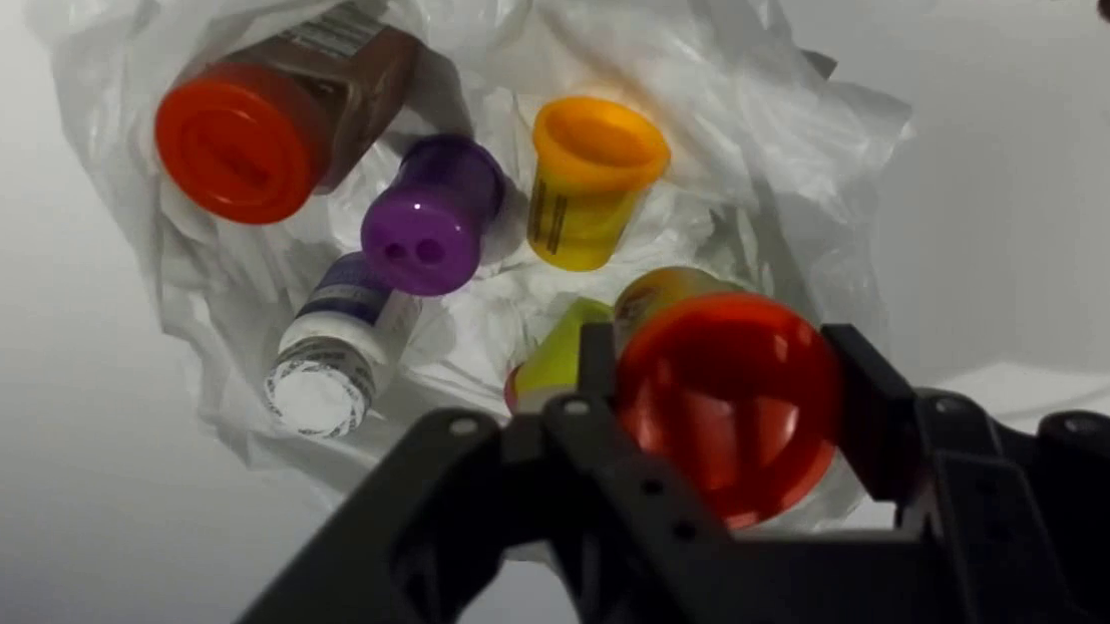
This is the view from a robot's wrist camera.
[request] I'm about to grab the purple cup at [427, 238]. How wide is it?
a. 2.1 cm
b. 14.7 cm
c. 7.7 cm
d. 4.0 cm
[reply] d
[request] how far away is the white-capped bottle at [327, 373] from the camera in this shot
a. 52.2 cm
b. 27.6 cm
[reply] b
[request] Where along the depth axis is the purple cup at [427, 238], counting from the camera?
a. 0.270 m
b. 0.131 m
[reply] a
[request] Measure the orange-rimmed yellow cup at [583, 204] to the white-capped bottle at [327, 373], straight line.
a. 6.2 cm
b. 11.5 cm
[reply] b
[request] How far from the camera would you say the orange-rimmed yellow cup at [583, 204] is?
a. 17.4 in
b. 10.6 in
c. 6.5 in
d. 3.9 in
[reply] b
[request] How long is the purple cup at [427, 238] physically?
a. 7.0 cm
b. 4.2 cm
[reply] a
